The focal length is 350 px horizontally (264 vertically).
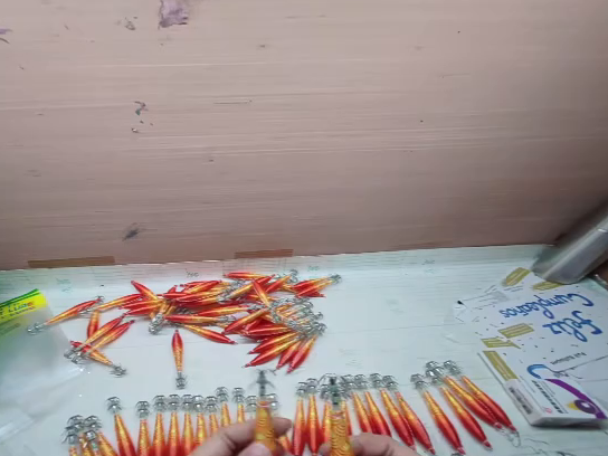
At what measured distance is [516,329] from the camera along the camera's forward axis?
53.9 cm

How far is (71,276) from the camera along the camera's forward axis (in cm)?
50.0

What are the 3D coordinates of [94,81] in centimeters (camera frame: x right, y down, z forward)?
(-19.6, -17.9, 32.1)

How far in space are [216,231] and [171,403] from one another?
0.957 feet

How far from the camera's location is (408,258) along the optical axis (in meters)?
0.65

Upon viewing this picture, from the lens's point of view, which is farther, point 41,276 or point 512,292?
point 512,292

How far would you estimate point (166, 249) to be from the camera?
0.49m

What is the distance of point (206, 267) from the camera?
0.54m

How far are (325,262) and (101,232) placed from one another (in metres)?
0.35

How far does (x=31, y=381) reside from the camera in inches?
13.88

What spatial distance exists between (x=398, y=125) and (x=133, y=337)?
0.48m

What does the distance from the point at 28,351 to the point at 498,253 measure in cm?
78.7

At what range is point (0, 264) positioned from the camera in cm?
45.4

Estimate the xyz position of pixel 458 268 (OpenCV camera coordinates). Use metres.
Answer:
(0.258, 0.099, 0.652)

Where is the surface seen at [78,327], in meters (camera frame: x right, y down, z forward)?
(-0.316, 0.186, 0.430)

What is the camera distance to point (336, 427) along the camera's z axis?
19.2 centimetres

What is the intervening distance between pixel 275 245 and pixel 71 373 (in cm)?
35.3

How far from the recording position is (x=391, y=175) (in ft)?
1.57

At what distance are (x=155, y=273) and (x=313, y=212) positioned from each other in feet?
0.91

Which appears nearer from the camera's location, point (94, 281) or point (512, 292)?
point (94, 281)
